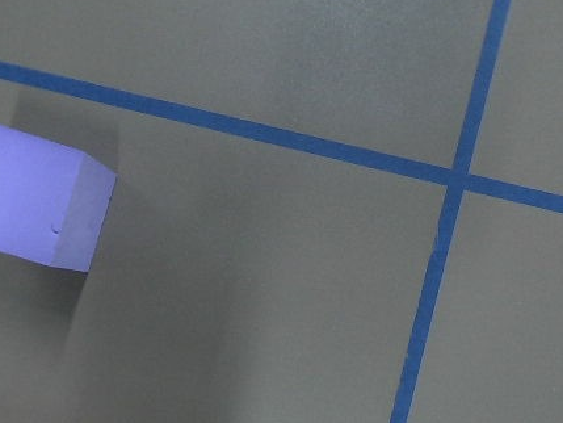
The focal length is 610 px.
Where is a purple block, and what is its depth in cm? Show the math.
Position in the image: (26, 196)
Opposite edges: (10, 253), (44, 140)
Size in the image = √((44 - 10)² + (253 - 140)²) = 118 px
True size ≈ 5.9 cm
Depth = focal length × true size / size in the image = 610 × 5.9 / 118 = 30.5 cm
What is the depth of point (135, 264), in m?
0.363
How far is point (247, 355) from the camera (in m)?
0.363
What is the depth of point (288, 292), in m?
0.363
